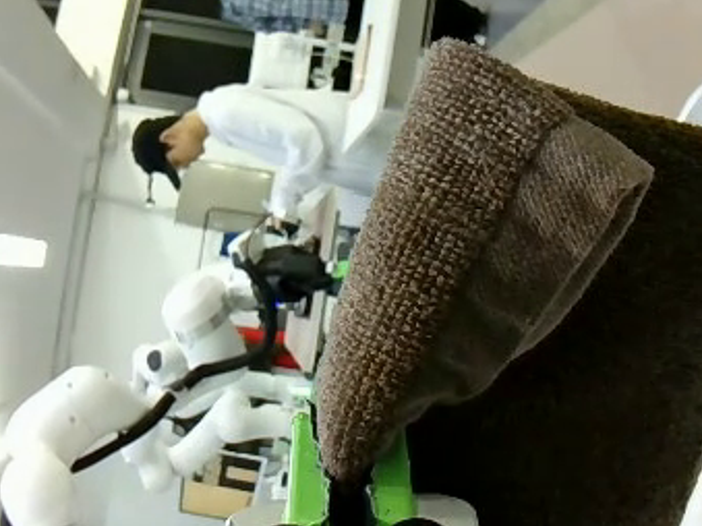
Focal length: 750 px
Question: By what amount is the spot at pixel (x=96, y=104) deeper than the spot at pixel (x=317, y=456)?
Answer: 5.29 m.

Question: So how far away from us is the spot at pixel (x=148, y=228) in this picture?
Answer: 5.66 m.

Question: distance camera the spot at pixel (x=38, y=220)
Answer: 4.57 m.

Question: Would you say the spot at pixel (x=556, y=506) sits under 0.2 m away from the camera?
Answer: Yep.

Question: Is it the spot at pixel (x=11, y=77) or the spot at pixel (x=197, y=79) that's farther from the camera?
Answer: The spot at pixel (x=197, y=79).

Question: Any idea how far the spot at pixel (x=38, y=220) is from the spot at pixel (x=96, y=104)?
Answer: 1.26 m.

